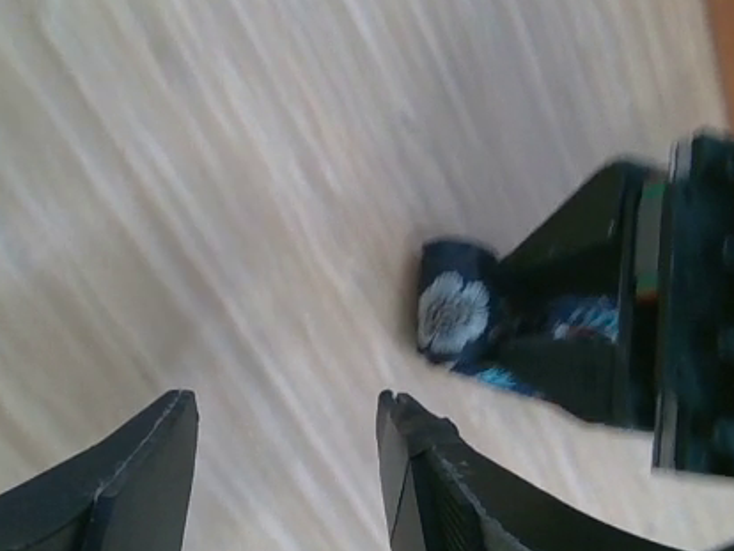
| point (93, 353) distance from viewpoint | 17.3 centimeters |
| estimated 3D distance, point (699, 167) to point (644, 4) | 16.3 centimeters |
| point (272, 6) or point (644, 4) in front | Point (272, 6) |
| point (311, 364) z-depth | 21.3 centimeters |
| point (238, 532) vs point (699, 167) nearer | Point (699, 167) |
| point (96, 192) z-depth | 17.2 centimeters |
